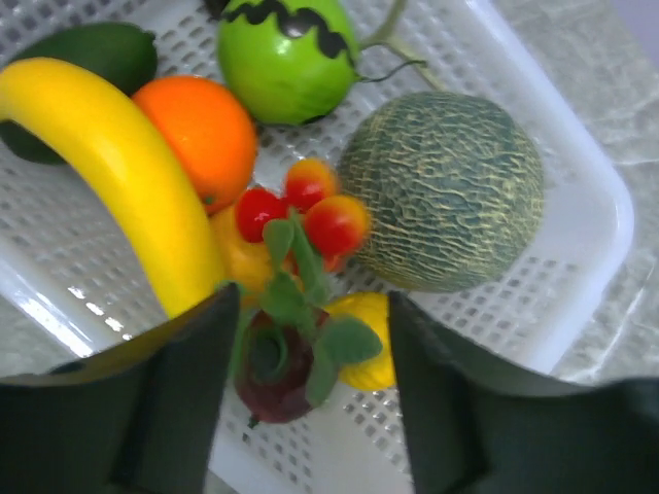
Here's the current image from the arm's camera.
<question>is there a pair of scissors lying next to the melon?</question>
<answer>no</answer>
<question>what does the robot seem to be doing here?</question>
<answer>It seems to be picking up or placing produce in a white plastic basket.</answer>
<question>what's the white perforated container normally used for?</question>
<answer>holding or carrying items</answer>
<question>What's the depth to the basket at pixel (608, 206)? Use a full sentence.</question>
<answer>The camera depth at the basket at pixel (608, 206) is 23.8cm.</answer>
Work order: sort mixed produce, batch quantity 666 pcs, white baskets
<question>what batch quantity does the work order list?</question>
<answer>666 pcs</answer>
